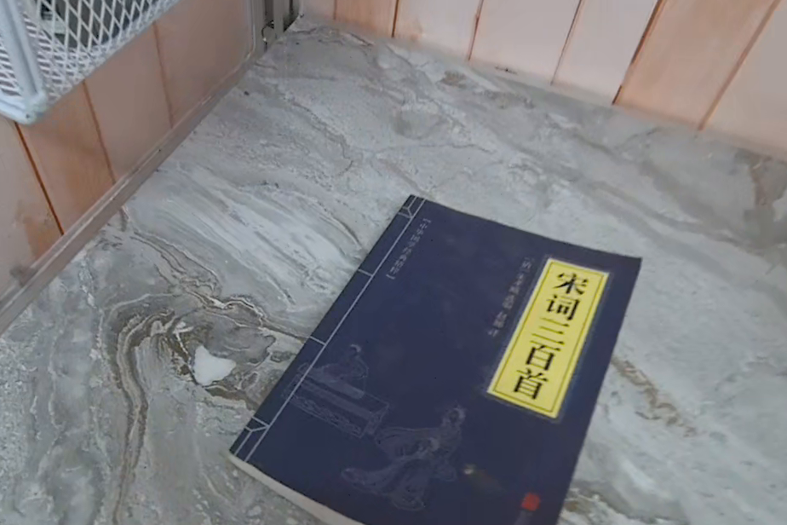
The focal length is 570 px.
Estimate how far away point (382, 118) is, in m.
0.389
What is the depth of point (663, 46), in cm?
39.7
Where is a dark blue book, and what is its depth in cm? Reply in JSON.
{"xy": [445, 395], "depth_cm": 25.1}
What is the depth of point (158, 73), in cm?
38.7
